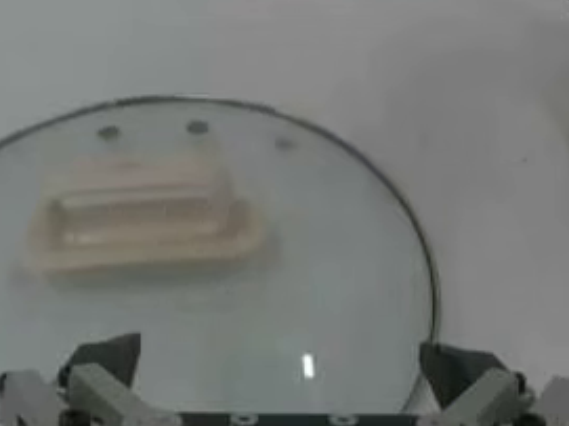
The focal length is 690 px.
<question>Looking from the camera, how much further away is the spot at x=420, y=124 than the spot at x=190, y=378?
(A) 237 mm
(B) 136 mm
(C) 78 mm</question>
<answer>B</answer>
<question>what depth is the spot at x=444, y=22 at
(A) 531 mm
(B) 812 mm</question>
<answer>A</answer>
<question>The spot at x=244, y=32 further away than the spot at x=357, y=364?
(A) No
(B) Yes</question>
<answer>B</answer>
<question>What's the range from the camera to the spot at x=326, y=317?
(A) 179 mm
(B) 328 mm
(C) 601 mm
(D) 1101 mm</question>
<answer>B</answer>
